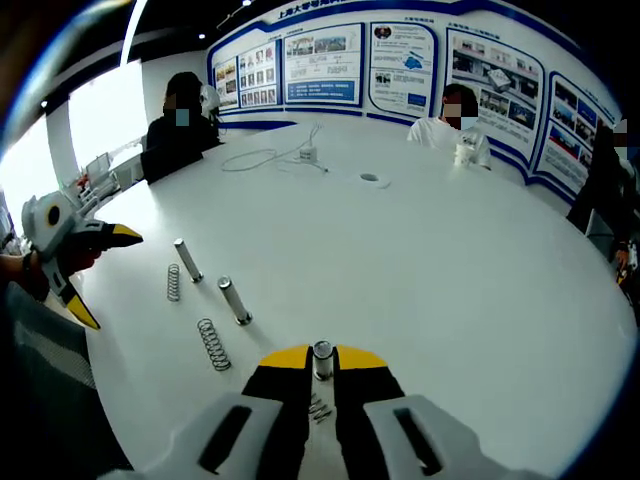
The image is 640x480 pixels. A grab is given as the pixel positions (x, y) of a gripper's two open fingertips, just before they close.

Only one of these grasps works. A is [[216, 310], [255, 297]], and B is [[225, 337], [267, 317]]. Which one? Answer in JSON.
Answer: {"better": "A", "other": "misses"}

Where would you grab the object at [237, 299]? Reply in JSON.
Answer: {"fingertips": [[205, 311], [266, 294]]}

